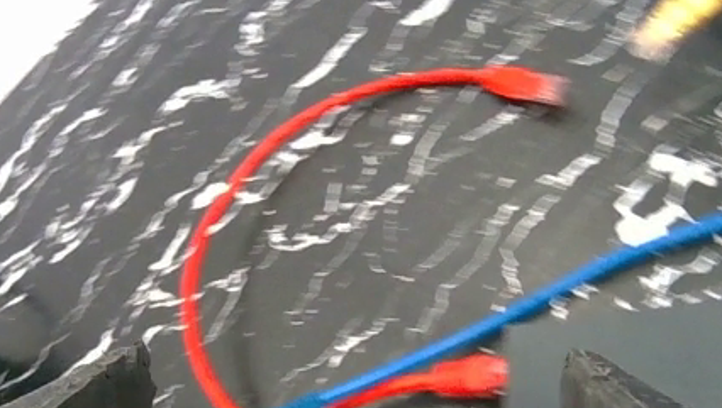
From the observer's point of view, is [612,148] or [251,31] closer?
[612,148]

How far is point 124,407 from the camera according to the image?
0.435 feet

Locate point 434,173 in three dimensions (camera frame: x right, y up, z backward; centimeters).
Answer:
(3.4, 1.3, -34.0)

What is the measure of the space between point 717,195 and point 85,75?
1.687ft

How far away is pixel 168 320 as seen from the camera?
0.395 m

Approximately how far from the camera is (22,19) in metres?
0.717

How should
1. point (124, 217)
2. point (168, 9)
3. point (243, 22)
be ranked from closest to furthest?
point (124, 217) < point (243, 22) < point (168, 9)

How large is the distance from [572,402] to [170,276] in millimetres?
315

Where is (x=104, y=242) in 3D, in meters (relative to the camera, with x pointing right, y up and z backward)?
(-0.163, -0.025, -0.472)

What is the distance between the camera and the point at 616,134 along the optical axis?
295mm

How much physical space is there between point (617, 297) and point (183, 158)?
11.80 inches

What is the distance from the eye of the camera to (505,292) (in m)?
0.285

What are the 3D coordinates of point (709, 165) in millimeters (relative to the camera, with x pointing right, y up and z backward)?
(127, 14, -265)

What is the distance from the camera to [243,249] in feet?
1.281

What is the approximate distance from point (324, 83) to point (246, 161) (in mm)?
64

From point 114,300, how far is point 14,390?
88 mm

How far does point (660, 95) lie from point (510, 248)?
0.084 m

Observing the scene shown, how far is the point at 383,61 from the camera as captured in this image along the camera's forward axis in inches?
15.94

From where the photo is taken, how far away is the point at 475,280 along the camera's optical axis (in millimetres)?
296

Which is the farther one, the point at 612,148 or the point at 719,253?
the point at 612,148

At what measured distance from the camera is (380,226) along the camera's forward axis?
1.123ft

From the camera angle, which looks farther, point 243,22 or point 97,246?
point 243,22

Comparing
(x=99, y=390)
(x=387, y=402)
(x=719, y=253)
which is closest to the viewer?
(x=99, y=390)
